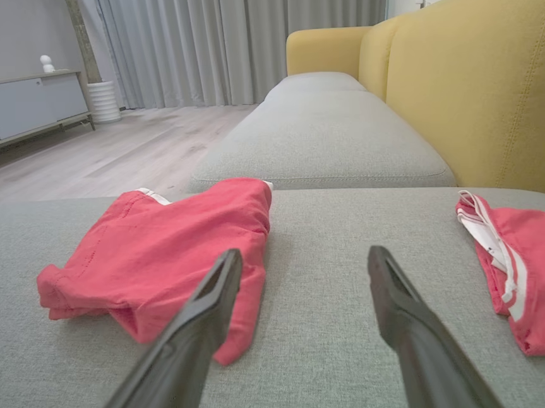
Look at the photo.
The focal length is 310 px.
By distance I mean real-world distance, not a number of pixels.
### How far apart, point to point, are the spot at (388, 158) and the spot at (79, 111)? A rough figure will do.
289 centimeters

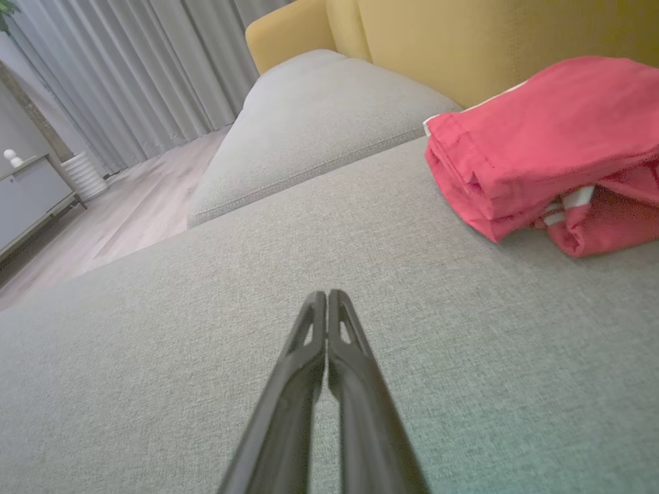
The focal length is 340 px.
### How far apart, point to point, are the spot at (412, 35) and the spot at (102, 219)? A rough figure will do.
226 centimeters

